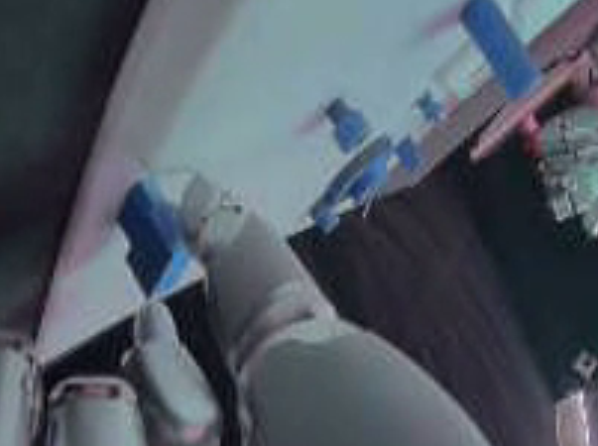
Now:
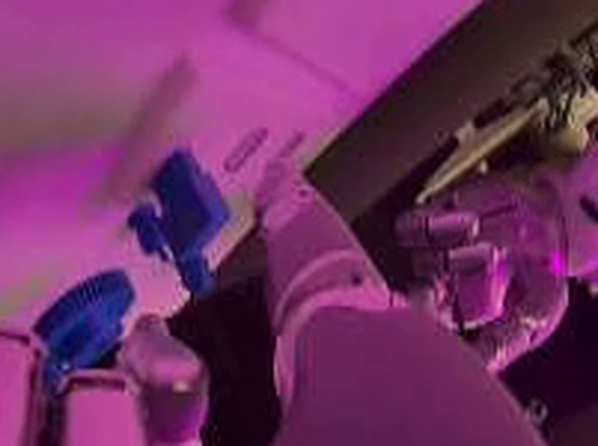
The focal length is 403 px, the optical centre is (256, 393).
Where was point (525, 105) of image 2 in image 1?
[569, 59]
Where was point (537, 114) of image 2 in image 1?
[580, 67]
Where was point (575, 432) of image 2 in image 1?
out of view
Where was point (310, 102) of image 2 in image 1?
hidden
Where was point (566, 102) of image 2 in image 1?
out of view
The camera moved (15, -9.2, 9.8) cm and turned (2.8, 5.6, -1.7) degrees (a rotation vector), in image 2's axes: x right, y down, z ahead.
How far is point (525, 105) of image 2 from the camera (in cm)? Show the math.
Match in image 1: (569, 59)
Lens distortion: too large to triangulate
Estimated depth ≈ 115.8 cm
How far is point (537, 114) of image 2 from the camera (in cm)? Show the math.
Match in image 1: (580, 67)
Lens distortion: too large to triangulate
Estimated depth ≈ 118.3 cm
